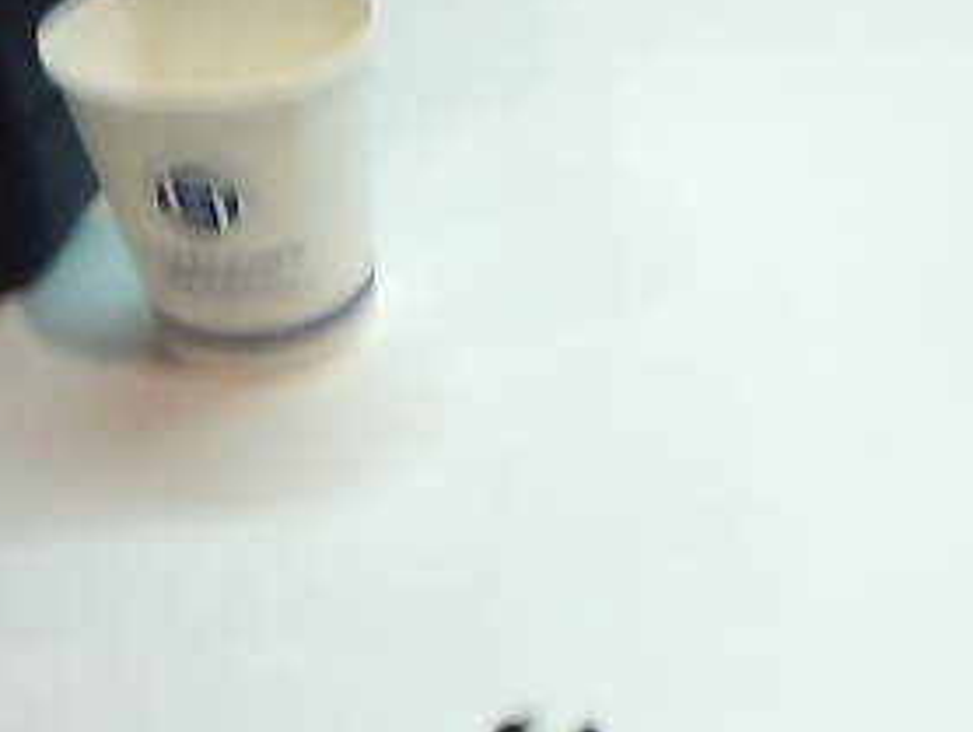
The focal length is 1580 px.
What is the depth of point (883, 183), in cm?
45.3
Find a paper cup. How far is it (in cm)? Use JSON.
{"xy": [197, 131], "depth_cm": 33.6}
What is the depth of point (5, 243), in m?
0.40
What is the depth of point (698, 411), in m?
0.37
